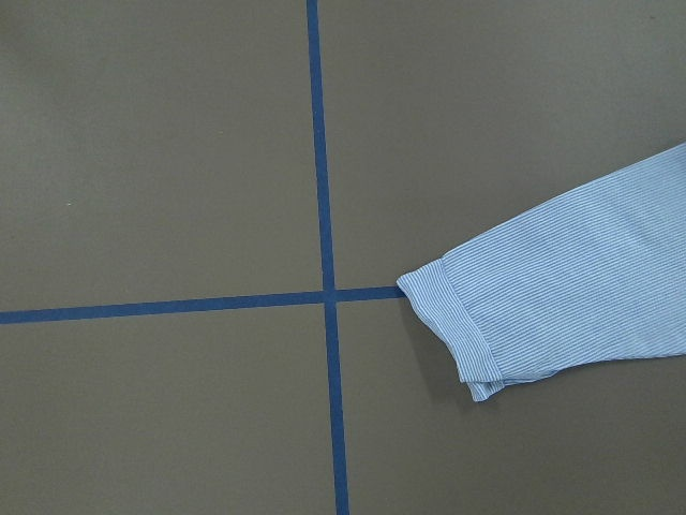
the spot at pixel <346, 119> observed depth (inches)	17
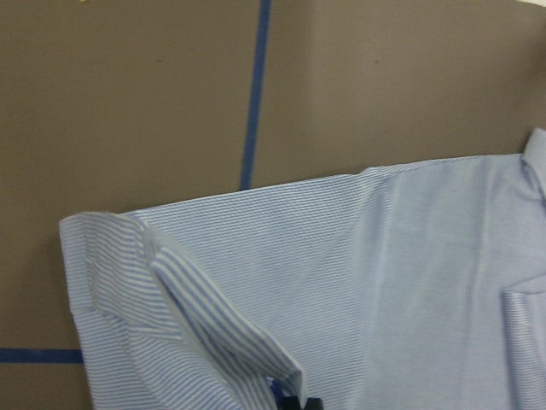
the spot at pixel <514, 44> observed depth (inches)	18
